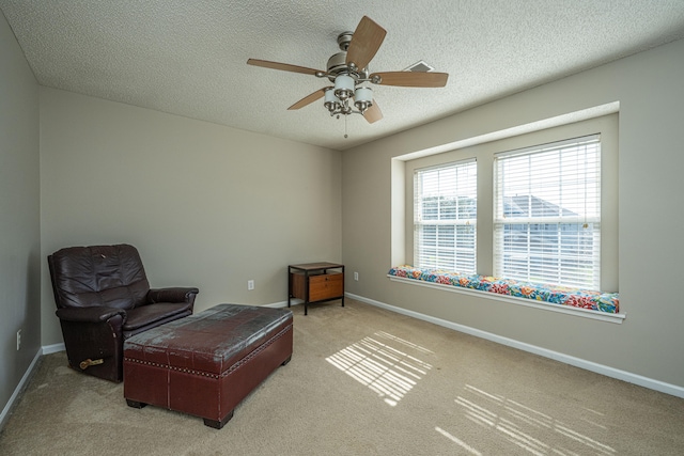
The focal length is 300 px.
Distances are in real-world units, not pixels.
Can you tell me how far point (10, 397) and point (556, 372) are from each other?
392 cm

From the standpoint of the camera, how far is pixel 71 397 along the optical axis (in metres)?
2.05

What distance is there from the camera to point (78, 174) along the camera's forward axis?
2.91 m

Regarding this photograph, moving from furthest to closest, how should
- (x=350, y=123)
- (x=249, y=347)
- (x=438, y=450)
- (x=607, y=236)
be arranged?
(x=350, y=123), (x=607, y=236), (x=249, y=347), (x=438, y=450)

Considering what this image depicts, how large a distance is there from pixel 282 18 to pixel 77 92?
95.3 inches

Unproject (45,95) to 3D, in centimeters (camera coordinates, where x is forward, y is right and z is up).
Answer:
(277, -276, 123)

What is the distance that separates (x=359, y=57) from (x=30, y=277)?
3.11 meters

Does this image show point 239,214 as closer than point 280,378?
No

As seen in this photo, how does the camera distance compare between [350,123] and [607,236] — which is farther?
[350,123]

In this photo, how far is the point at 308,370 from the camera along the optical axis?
2.48m

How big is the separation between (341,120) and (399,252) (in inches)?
79.0

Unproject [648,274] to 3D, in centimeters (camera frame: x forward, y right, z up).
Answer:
(220, 226, -35)

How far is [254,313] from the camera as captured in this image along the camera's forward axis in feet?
8.18

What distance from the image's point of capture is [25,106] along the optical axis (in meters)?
2.33

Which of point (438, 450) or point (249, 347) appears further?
point (249, 347)

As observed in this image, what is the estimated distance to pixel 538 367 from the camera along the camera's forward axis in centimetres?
252

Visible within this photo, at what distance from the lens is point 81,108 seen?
2926 mm

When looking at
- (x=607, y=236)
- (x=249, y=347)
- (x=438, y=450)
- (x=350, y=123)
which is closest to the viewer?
(x=438, y=450)

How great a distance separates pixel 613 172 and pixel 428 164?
1954mm

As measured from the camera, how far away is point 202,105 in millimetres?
3180

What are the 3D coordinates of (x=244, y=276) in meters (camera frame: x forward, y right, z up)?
(4.00, -1.32, -0.65)

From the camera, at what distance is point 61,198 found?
112 inches

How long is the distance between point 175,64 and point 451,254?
353cm
